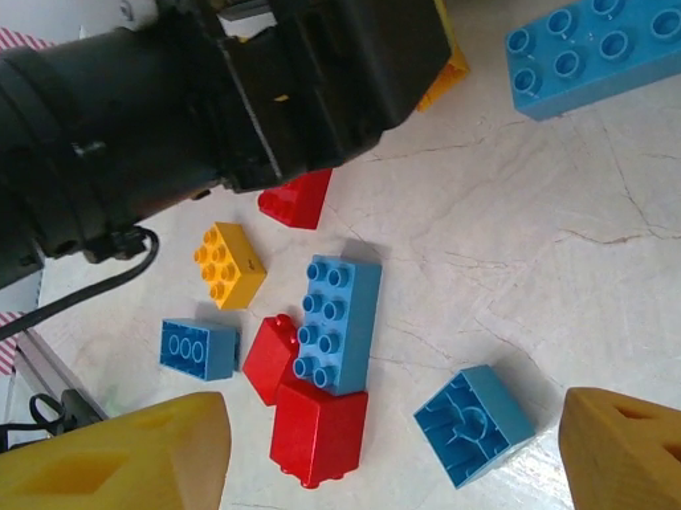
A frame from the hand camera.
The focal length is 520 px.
Camera view: the upturned blue lego left or right of the gripper?
Right!
What vertical correction in the tool frame aligns the tool tip with the upturned blue lego (millimetres)?
Roughly 89 millimeters down.
